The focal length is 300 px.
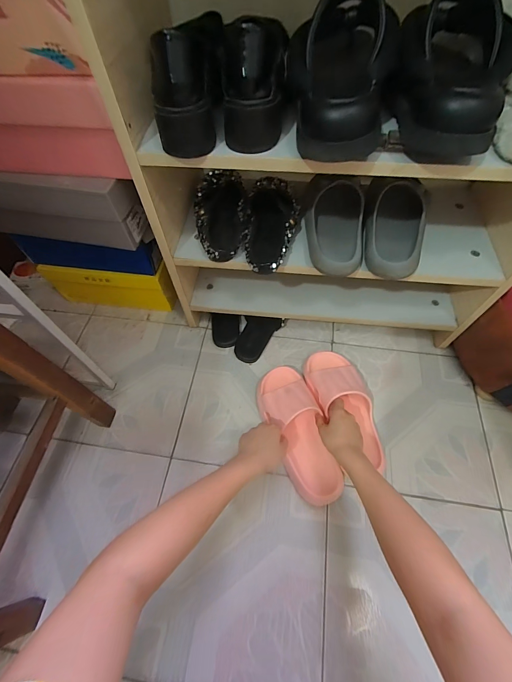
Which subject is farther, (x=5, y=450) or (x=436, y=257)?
(x=5, y=450)

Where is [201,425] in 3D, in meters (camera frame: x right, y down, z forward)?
(-0.114, 0.175, 0.631)

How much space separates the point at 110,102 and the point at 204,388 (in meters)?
0.501

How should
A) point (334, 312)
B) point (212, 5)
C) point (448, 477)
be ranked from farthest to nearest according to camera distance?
1. point (334, 312)
2. point (448, 477)
3. point (212, 5)

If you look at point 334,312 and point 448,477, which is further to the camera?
point 334,312

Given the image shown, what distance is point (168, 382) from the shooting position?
679 millimetres

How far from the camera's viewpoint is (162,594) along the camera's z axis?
1.600ft

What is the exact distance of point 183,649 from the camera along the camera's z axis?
45.9cm

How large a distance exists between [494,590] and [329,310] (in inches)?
21.99

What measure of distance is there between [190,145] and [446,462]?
0.681m

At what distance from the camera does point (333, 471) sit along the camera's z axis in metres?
0.554

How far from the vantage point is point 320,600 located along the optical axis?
1.583 feet

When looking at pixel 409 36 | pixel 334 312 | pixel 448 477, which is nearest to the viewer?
pixel 409 36

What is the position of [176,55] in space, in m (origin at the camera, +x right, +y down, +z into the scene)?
(-0.080, -0.287, 0.306)

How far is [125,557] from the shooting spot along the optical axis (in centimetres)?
27.1

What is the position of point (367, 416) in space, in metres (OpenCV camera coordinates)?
(0.222, 0.151, 0.606)

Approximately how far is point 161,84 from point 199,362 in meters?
0.502

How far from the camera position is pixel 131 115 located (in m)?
0.366

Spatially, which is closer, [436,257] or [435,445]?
[436,257]

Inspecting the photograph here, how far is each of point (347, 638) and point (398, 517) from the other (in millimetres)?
288

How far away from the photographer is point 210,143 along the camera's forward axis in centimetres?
38.3

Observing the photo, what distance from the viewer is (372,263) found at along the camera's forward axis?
0.500m

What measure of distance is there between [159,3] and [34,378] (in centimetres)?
54.9
